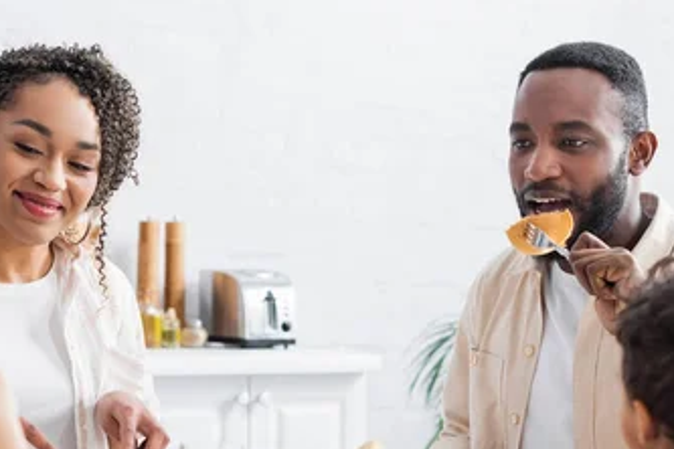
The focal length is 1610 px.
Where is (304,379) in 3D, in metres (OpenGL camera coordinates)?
(-0.08, -0.38, -3.93)

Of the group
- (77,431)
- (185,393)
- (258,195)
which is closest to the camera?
(77,431)

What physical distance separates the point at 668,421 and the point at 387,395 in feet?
10.3

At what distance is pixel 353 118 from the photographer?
15.1 feet

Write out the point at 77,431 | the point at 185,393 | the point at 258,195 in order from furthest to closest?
the point at 258,195 → the point at 185,393 → the point at 77,431

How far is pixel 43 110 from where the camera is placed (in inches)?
94.9

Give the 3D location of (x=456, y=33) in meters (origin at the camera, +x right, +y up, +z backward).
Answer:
(0.36, 0.57, -4.82)

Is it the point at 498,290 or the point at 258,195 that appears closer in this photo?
the point at 498,290

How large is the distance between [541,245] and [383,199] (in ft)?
7.61

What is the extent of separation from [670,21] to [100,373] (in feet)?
10.9

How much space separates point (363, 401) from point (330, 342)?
526 mm

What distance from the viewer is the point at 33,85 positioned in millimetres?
2424

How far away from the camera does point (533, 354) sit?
2.41m

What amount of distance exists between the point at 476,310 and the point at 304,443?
4.82 feet

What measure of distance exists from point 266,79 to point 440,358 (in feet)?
3.08

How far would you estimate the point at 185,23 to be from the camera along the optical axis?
4253 mm

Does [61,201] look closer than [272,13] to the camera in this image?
Yes

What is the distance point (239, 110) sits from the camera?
4360 mm

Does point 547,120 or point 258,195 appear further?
point 258,195

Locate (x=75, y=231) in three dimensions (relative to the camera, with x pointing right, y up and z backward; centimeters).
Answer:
(-42, -1, -258)

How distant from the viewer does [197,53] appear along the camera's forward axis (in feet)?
14.0

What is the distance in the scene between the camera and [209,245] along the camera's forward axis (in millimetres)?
4286

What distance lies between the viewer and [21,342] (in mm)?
2387
